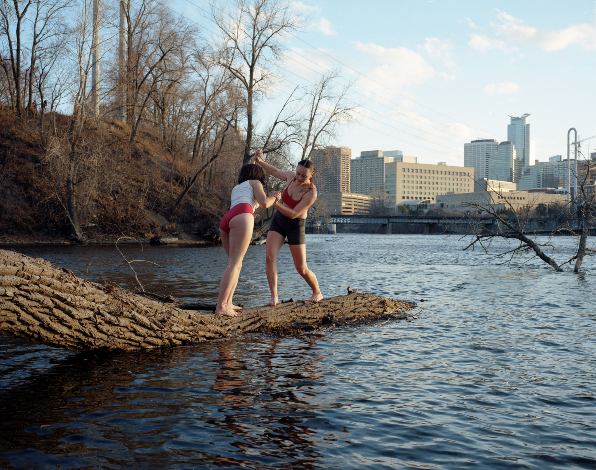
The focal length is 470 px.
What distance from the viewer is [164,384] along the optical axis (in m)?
4.68

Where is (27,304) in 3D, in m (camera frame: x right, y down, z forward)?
(-2.44, 0.62, 4.24)

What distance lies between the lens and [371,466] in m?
3.22

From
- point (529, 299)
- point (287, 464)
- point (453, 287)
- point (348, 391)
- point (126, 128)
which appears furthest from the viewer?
point (126, 128)

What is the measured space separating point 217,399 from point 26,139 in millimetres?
37581

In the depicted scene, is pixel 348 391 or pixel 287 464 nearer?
pixel 287 464

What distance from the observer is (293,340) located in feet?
22.1

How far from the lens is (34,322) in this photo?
4.37m

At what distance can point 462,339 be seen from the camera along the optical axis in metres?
6.98

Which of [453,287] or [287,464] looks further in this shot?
[453,287]

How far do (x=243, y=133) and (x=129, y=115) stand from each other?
10326 millimetres

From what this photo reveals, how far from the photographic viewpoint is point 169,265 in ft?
61.2

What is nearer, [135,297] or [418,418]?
[418,418]

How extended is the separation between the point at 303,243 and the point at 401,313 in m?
2.89

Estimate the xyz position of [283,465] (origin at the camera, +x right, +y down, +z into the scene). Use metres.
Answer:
(-0.10, 1.56, 3.17)

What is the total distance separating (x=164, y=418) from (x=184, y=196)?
3810 cm

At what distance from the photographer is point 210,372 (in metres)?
5.10

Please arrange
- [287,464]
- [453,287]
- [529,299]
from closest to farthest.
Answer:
[287,464] < [529,299] < [453,287]

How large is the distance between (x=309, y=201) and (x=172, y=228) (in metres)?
33.3

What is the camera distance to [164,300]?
7023 millimetres

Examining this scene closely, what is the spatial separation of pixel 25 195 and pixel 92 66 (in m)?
10.7

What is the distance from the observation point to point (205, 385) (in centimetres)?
472

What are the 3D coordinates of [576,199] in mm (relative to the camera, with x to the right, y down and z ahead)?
(9774, -1233, 16484)
